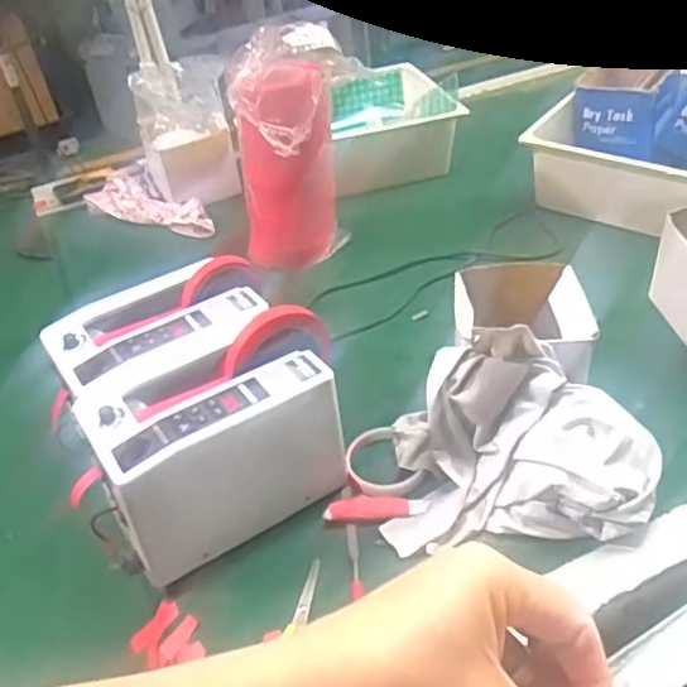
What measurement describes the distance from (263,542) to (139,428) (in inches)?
6.35

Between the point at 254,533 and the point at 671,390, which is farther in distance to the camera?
the point at 671,390

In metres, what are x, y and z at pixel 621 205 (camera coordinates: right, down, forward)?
(0.396, -0.197, 1.016)

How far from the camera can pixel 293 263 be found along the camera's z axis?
1.049 m

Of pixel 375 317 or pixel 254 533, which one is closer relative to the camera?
pixel 254 533

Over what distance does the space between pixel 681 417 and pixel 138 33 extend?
1.078 metres

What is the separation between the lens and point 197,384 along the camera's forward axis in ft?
2.229

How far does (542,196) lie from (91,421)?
76.6 cm

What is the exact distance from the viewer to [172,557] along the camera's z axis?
637 millimetres

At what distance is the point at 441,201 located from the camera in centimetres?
122.5

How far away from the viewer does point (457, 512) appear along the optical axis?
66.3 centimetres

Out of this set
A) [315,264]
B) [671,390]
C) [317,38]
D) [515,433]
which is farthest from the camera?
[315,264]

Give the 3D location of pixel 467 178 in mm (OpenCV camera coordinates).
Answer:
(221, -292, 1265)

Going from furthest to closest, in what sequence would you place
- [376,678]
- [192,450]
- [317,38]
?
[317,38]
[192,450]
[376,678]

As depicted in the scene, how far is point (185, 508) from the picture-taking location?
0.630m

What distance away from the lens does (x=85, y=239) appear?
1.223m

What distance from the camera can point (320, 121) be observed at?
932mm

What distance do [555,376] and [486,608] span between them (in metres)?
0.477

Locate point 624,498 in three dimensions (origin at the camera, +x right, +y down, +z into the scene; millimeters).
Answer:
(240, 132, 608)

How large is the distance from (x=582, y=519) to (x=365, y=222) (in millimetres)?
667

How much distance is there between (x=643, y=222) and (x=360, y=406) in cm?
50.0

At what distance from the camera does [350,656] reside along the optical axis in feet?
0.699

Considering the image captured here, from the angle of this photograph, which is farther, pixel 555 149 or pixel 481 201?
pixel 481 201
